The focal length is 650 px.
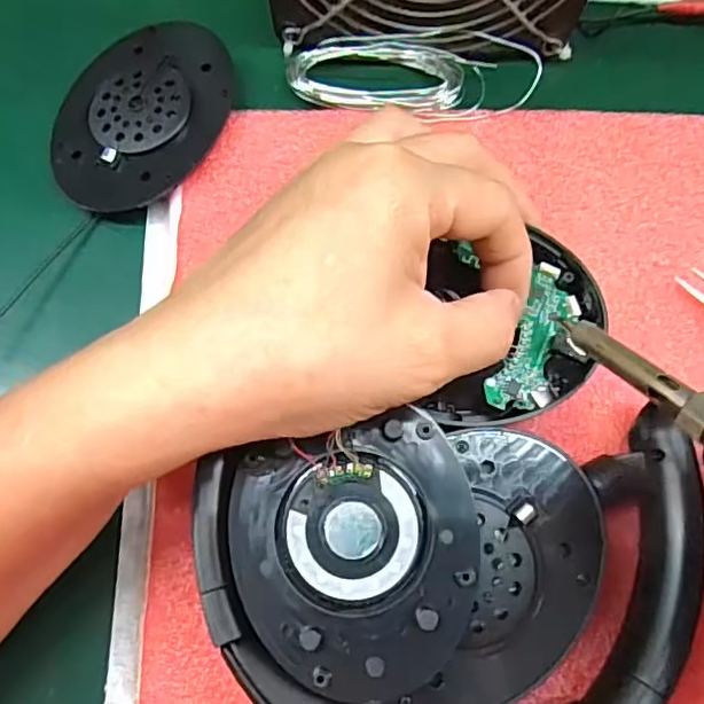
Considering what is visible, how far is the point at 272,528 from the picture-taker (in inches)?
7.32

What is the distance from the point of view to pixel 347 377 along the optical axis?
0.511 ft

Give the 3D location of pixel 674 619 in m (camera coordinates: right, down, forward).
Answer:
(0.095, 0.078, 0.190)

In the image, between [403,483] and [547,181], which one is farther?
[547,181]

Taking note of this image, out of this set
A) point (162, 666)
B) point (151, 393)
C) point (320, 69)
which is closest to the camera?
point (151, 393)

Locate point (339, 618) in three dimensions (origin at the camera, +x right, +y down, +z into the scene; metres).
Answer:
(-0.003, 0.074, 0.180)

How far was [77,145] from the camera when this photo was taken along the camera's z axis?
0.255 meters

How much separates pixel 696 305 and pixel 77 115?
0.249 m

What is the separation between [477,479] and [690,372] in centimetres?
9.7

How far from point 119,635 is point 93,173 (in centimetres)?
16.9

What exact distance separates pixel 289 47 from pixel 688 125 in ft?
0.540

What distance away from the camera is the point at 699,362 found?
0.770ft

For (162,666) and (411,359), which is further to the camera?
(162,666)

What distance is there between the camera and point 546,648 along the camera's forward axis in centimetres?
18.5

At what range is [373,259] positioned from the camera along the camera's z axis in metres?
0.157

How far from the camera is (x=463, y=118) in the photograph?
0.257 meters

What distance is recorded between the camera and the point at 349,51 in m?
0.264

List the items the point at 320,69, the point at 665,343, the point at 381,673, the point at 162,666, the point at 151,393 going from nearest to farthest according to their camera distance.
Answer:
the point at 151,393 < the point at 381,673 < the point at 162,666 < the point at 665,343 < the point at 320,69

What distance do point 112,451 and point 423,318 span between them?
0.265 ft

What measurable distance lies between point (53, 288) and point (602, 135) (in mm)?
222

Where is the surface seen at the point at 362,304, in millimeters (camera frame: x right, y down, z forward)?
(3, -11, 156)

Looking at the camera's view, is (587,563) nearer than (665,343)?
Yes

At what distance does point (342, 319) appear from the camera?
154 millimetres
